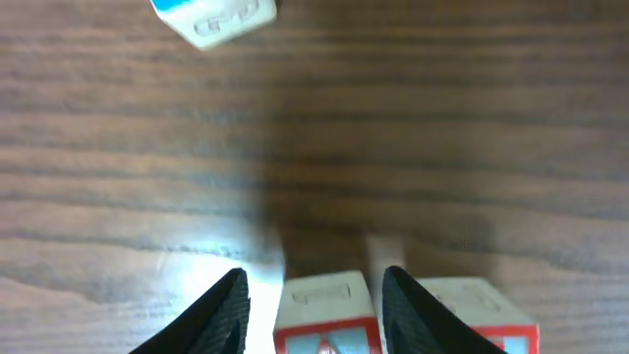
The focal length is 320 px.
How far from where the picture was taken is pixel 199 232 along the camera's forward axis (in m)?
0.12

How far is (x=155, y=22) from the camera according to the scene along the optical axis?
109 mm

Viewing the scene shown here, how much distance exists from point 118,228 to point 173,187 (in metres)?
0.03

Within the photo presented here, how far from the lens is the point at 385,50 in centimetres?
11.0

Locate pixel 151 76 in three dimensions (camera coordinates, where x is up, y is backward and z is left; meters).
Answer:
(0.035, -0.111, 0.056)

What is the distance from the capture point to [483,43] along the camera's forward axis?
10.9 cm

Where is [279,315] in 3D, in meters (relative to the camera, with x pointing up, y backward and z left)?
(-0.041, -0.094, 0.009)

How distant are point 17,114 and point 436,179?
0.498ft

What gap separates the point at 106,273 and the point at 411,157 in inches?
4.75

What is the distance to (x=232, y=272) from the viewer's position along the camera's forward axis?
0.09m

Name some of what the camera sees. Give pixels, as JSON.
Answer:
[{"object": "blue-topped cube", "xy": [214, 15]}]

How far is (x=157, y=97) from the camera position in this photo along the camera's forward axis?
11.2 centimetres

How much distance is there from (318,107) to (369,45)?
0.089 ft

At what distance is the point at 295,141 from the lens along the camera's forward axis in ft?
0.37

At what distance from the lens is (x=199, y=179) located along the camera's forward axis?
0.12 m
